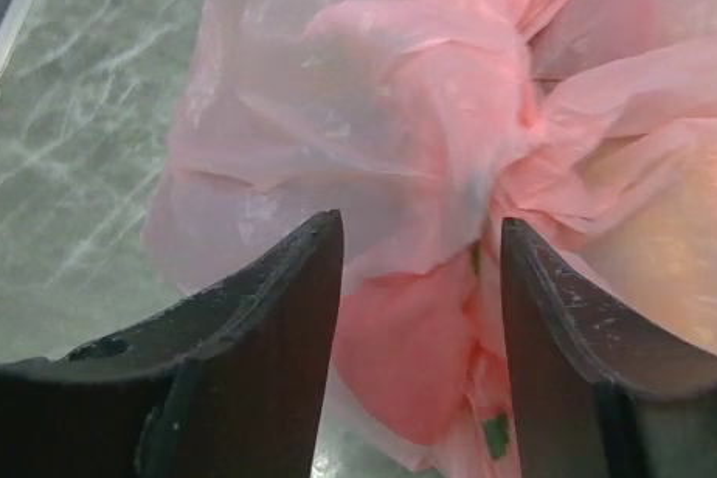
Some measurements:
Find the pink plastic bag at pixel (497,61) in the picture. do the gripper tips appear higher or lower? lower
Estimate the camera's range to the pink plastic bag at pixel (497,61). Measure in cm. 17.2cm
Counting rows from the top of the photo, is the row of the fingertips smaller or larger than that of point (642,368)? smaller
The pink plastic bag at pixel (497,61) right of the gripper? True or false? true
